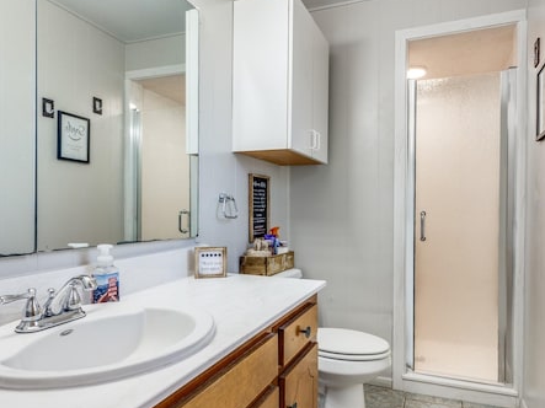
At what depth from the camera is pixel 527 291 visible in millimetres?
1915

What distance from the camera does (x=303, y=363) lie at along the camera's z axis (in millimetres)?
1263

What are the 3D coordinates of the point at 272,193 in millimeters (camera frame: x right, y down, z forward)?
(4, -64, 2364)

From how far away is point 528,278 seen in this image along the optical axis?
189 cm

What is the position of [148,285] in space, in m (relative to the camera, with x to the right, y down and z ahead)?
(-0.44, 0.29, 1.36)

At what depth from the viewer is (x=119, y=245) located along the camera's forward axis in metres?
1.29

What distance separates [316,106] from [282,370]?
1513 millimetres

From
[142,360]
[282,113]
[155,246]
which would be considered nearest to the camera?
[142,360]

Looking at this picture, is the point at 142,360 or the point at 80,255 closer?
the point at 142,360

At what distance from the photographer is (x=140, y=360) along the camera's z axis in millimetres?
678

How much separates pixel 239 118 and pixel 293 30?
50 centimetres

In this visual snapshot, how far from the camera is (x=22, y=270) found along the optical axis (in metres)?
1.00

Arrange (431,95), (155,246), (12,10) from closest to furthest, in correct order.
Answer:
(12,10) < (155,246) < (431,95)

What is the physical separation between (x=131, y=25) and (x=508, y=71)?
6.63 feet

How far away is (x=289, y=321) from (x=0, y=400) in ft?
2.47

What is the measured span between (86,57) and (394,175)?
1.75 m

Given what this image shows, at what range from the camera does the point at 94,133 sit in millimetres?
1204

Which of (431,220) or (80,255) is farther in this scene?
(431,220)

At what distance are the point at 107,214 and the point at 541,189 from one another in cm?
182

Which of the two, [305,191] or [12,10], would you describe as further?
[305,191]

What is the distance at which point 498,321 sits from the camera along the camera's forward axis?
85.2 inches

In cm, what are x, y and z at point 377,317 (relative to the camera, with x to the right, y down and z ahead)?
(67, 73, 232)

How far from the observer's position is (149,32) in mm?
1431
